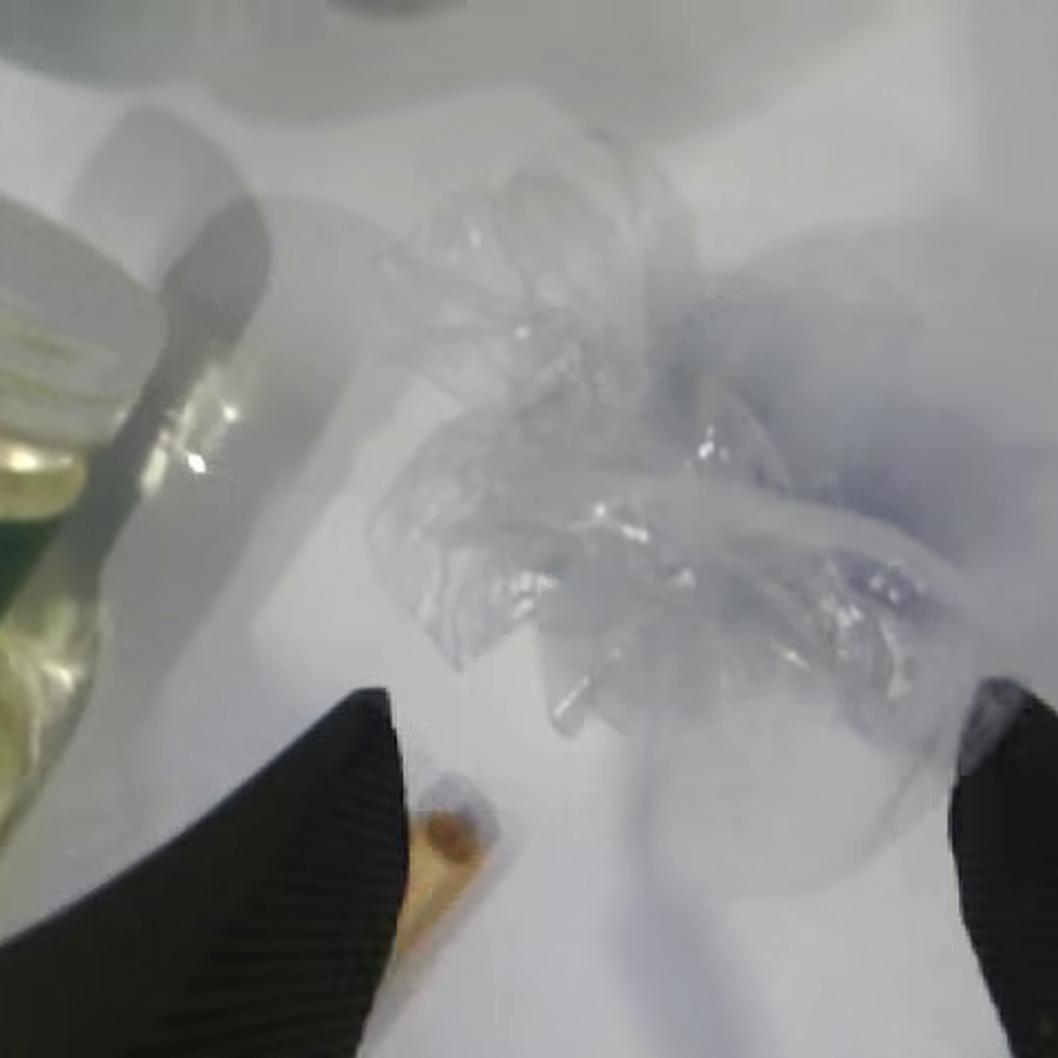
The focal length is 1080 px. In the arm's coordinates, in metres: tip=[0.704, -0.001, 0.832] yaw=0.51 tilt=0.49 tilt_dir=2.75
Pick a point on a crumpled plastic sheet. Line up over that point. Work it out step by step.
Crumpled plastic sheet: at (635, 574)
Where the gripper would land: (742, 654)
Error right in the picture ≈ -0.017 m
Error up in the picture ≈ 0.011 m
Picture right, in the arm's axes = (cos(yaw), sin(yaw)) = (cos(0.51), sin(0.51)) = (0.873, 0.488)
Picture up, in the arm's axes = (-sin(yaw), cos(yaw)) = (-0.488, 0.873)
Move = error right * picture right + error up * picture up = -0.017 * (0.873, 0.488) + 0.011 * (-0.488, 0.873) = (-0.020, 0.001) m
New position = tip + move = (0.704, -0.001) + (-0.020, 0.001) = (0.684, 0.000) m
Length of the move = sqrt((-0.020)^2 + 0.001^2) = 0.02002 m
Already lined up (within 0.02 m)? 0.02002 >= 0.02, so no
